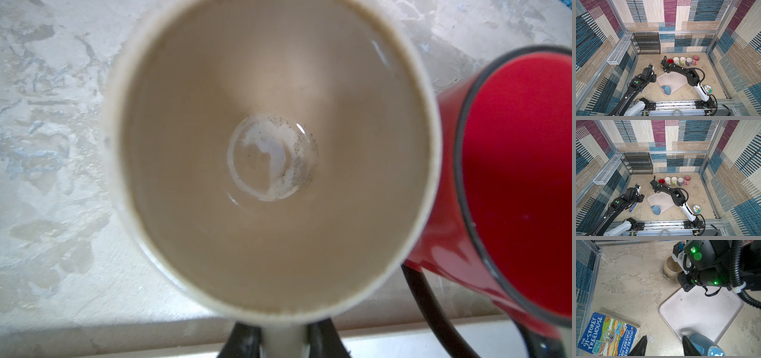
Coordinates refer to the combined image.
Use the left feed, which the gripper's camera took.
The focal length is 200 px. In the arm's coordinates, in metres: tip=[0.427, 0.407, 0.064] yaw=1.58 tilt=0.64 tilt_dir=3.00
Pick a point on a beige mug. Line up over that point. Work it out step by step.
Beige mug: pixel (272, 155)
Going straight down, the gripper lands at: (280, 291)
Offset right in the picture ≈ -0.002 m
Offset up in the picture ≈ 0.069 m
Picture right, in the arm's axes = (cos(yaw), sin(yaw)) = (cos(1.58), sin(1.58)) = (-0.009, 1.000)
Picture up, in the arm's axes = (-sin(yaw), cos(yaw)) = (-1.000, -0.009)
Move = offset right × picture right + offset up × picture up = -0.002 × (-0.009, 1.000) + 0.069 × (-1.000, -0.009) = (-0.069, -0.003) m
Goal = tip + move = (0.427, 0.407) + (-0.069, -0.003) = (0.358, 0.404) m
Distance to move = √((-0.069)² + (-0.003)²) = 0.069 m
Lined up before the move (within 0.02 m)? 0.069 ≥ 0.02, so no
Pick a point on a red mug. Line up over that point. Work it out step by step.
Red mug: pixel (510, 170)
Going straight down, the gripper lands at: (280, 291)
Offset right in the picture ≈ 0.127 m
Offset up in the picture ≈ 0.055 m
Picture right, in the arm's axes = (cos(yaw), sin(yaw)) = (cos(1.58), sin(1.58)) = (-0.009, 1.000)
Picture up, in the arm's axes = (-sin(yaw), cos(yaw)) = (-1.000, -0.009)
Move = offset right × picture right + offset up × picture up = 0.127 × (-0.009, 1.000) + 0.055 × (-1.000, -0.009) = (-0.056, 0.127) m
Goal = tip + move = (0.427, 0.407) + (-0.056, 0.127) = (0.371, 0.534) m
Distance to move = √((-0.056)² + 0.127²) = 0.139 m
Lined up before the move (within 0.02 m)? 0.139 ≥ 0.02, so no
